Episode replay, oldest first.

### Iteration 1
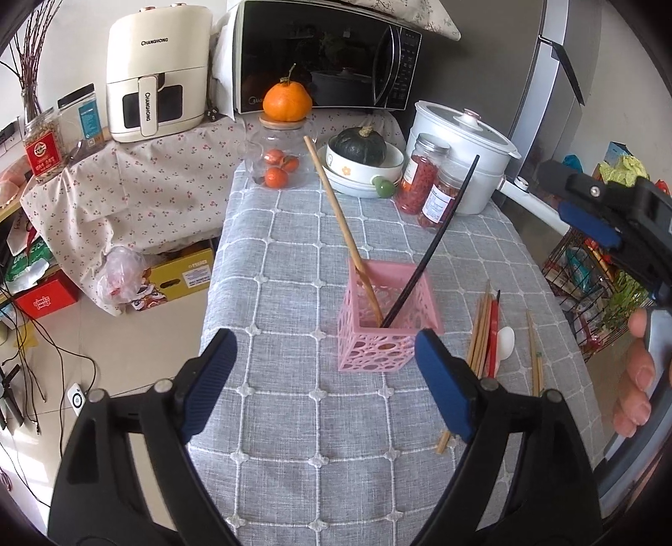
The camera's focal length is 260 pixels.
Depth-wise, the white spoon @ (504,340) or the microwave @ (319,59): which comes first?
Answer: white spoon
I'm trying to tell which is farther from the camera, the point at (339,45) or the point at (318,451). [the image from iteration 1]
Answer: point at (339,45)

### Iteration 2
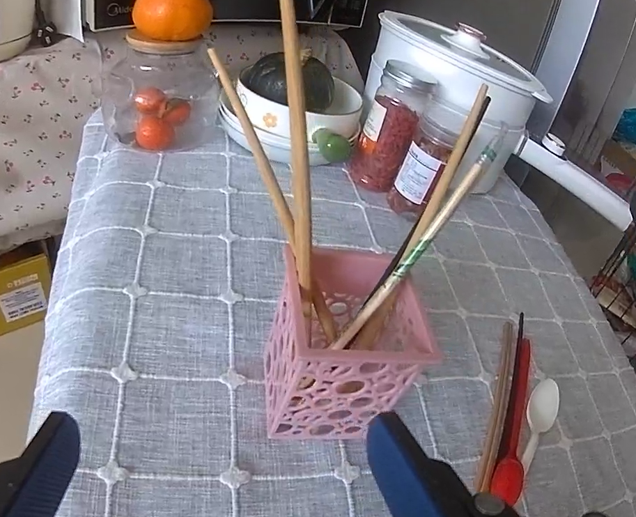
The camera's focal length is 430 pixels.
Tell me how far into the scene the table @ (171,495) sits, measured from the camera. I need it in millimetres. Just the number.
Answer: 204

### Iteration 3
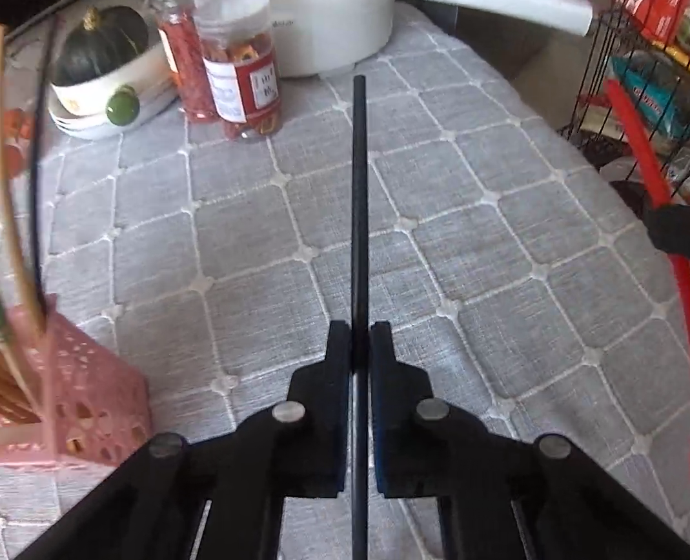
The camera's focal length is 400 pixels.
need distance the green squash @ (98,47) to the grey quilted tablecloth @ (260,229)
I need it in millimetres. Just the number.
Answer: 249
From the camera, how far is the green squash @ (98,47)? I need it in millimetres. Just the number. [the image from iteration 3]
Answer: 273
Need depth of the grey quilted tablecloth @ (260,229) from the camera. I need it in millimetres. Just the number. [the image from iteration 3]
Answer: 278
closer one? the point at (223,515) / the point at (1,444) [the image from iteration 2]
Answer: point at (223,515)
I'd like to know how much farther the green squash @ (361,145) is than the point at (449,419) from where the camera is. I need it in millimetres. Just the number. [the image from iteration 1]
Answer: 349
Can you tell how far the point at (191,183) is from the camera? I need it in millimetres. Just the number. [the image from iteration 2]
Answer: 413
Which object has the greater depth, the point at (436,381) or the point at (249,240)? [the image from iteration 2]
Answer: point at (249,240)
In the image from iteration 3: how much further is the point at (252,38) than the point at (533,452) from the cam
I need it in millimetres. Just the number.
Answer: 175
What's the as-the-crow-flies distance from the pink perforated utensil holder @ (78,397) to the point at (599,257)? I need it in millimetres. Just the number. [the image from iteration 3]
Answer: 334
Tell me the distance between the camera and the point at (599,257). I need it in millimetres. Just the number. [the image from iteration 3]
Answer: 251
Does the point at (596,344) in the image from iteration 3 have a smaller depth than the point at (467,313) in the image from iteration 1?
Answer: Yes
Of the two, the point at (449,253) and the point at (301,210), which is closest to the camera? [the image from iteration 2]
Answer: point at (301,210)
